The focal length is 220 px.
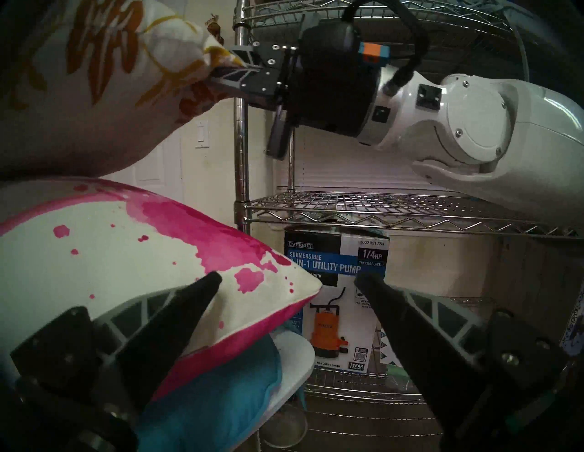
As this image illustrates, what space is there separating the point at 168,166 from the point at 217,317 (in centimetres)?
109.9

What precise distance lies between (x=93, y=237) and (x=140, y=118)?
0.106 meters

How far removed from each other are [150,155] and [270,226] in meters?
0.714

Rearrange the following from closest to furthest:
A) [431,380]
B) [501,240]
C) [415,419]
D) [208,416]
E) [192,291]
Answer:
[431,380], [192,291], [208,416], [415,419], [501,240]

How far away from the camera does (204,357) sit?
0.364ft

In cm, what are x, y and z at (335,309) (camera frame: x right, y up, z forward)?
(9.3, -17.7, 45.0)

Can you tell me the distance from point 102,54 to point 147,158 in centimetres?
114.6

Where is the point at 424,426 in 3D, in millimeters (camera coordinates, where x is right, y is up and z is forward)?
(457, -688, 587)

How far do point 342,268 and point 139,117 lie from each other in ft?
1.275

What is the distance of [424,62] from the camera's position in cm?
47.9

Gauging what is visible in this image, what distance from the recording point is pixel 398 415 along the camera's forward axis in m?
0.651

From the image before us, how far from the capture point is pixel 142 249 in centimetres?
11.7

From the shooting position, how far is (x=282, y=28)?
1.293 ft

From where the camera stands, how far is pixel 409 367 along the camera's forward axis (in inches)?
2.94

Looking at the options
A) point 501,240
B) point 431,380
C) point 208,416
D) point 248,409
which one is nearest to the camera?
point 431,380

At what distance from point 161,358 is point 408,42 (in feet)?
2.047

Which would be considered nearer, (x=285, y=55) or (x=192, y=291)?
(x=192, y=291)

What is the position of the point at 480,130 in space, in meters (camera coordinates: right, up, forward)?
(0.152, 0.075, 0.151)

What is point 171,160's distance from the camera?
1.004m

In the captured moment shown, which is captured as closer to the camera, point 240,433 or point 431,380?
point 431,380

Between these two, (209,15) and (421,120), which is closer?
(421,120)

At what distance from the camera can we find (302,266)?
0.447 metres

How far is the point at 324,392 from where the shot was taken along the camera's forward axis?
0.446 metres
